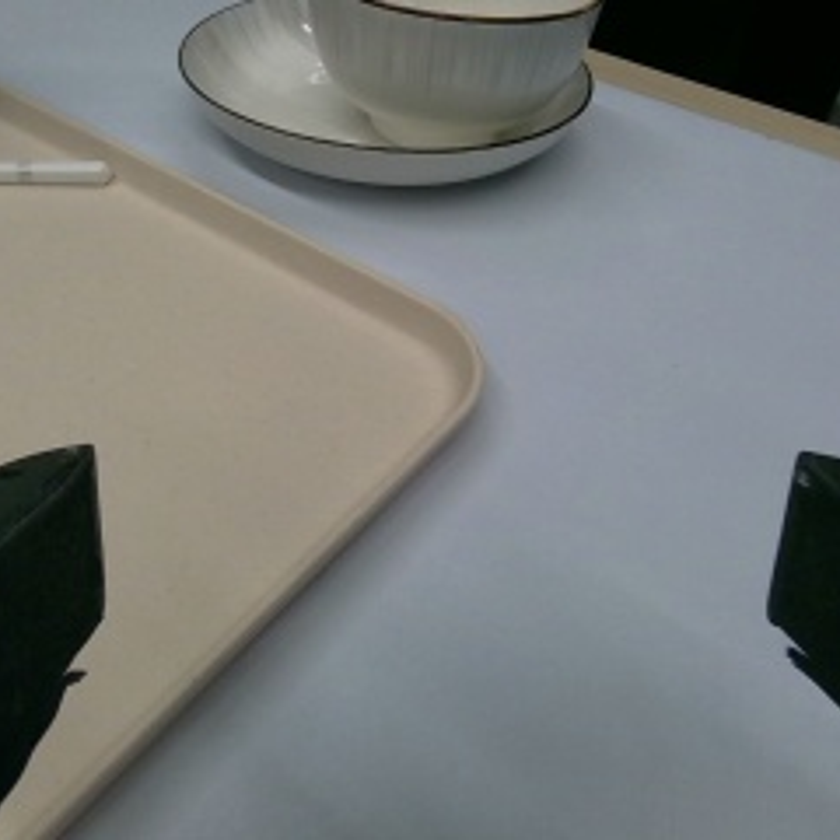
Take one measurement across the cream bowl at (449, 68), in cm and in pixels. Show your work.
Physical size: about 9.7 cm
Edges: (327, 73), (575, 73)
Size in the image = 575 - 327 = 248 px
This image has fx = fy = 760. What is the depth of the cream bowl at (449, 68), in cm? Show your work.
Depth = focal length * physical size / size in the image = 760 * 9.7 / 248 = 29.7 cm
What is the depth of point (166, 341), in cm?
23.8
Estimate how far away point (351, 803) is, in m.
0.152
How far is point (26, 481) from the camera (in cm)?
7.6
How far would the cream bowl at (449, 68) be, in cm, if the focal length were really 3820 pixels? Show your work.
Depth = focal length * physical size / size in the image = 3820 * 9.7 / 248 = 149.4 cm
